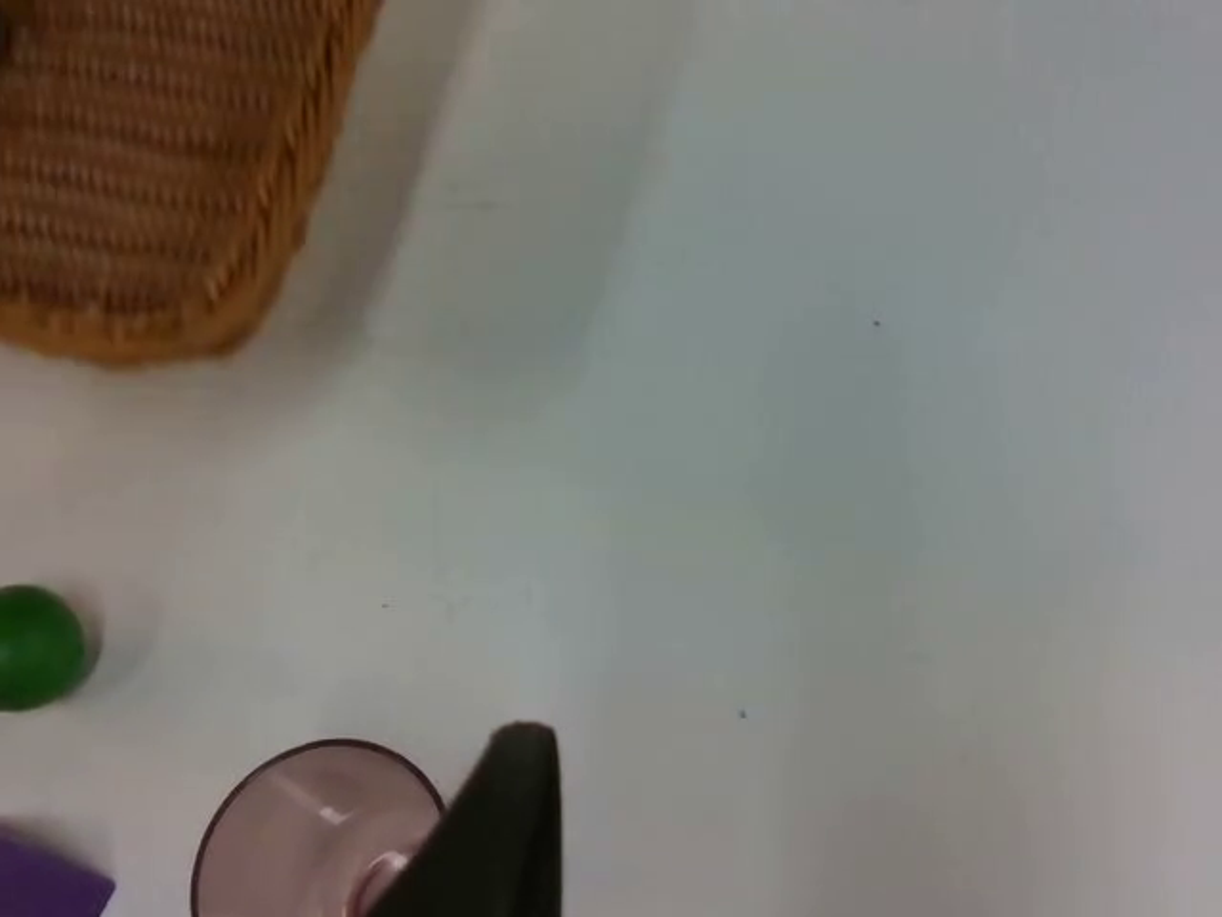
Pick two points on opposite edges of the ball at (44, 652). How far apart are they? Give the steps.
Physical span ≈ 4.1 cm
Endpoints: (44, 589), (44, 705)
Span in the image = 705 - 589 = 116 px
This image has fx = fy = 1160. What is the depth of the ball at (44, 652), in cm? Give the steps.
Depth = focal length · physical span / span in the image = 1160 · 4.1 / 116 = 41.0 cm
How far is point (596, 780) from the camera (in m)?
0.400
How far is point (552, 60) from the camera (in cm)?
54.7
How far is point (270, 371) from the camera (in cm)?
48.7
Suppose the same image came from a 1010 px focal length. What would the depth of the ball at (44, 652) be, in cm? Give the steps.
Depth = focal length · physical span / span in the image = 1010 · 4.1 / 116 = 35.7 cm
